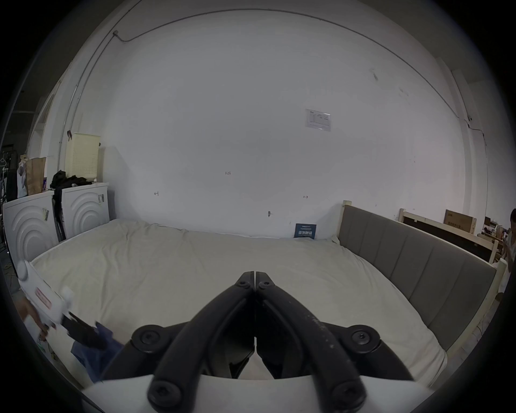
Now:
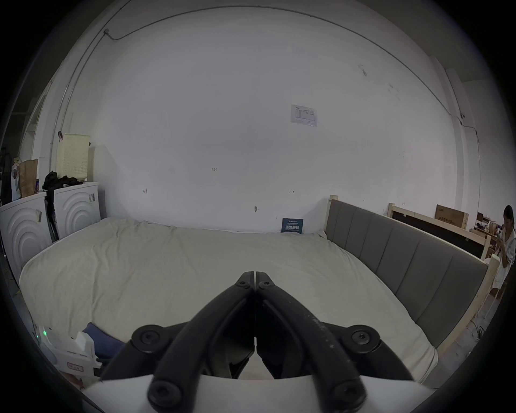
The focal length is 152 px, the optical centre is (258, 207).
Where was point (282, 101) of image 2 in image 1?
[296, 105]
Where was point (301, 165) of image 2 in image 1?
[314, 170]
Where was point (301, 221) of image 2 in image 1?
[314, 226]
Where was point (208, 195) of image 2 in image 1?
[221, 199]
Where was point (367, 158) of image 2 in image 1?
[379, 163]
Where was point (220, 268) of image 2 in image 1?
[235, 273]
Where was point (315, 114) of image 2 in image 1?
[328, 119]
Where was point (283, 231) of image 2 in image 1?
[296, 236]
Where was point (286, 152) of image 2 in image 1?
[300, 157]
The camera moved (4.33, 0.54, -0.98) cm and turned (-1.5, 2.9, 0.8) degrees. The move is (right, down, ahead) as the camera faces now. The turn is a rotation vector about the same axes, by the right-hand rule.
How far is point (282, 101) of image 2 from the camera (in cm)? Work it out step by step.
Match in image 1: (296, 105)
Lens distortion: too large to triangulate
Depth by eye ≈ 102.9 cm
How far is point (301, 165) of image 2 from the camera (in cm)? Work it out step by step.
Match in image 1: (314, 170)
Lens distortion: small
Without the rotation = (314, 170) rotated by (1.5, -2.9, -0.8) degrees = (305, 166)
Disparity in x = 305 - 301 = 4 px, too small to triangulate
Depth by eye ≈ 114.2 cm
